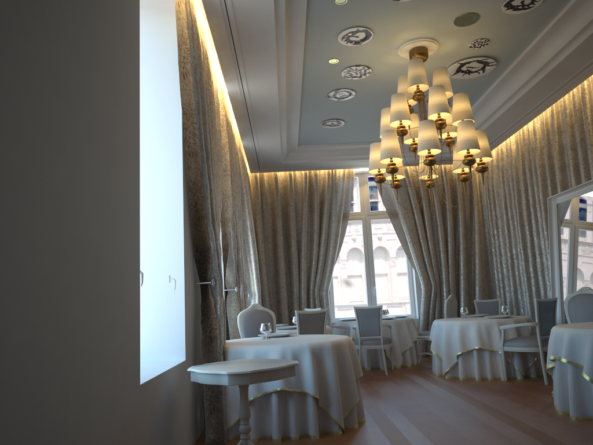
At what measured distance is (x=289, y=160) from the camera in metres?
10.5

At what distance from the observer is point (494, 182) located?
10.5 meters

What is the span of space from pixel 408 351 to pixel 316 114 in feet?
14.7

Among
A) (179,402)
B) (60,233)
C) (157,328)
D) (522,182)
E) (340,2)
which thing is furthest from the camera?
(522,182)

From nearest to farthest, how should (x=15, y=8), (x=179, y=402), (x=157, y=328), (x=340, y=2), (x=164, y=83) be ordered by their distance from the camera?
(x=15, y=8), (x=179, y=402), (x=157, y=328), (x=164, y=83), (x=340, y=2)

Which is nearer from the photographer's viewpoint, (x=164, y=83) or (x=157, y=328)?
(x=157, y=328)

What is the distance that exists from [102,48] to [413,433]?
13.0 feet

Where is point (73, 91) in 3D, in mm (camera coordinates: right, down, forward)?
(-975, -574, 2249)

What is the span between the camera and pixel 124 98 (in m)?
2.98

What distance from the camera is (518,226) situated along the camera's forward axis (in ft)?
31.7

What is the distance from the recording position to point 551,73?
6.84 metres

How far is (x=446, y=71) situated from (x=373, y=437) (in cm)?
438

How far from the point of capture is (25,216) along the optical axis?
178cm

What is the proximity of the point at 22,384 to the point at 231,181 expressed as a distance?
19.0 ft

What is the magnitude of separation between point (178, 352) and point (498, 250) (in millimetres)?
8009

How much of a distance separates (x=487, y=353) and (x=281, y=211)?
5420 mm

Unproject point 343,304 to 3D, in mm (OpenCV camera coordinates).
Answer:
(1617, 2808, 17595)

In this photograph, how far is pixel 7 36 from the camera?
1.72 m

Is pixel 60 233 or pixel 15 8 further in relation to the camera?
pixel 60 233

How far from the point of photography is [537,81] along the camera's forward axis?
7115 mm

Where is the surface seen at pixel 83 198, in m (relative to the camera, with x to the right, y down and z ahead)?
(-0.96, -0.11, 2.30)

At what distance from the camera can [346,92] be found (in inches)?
305
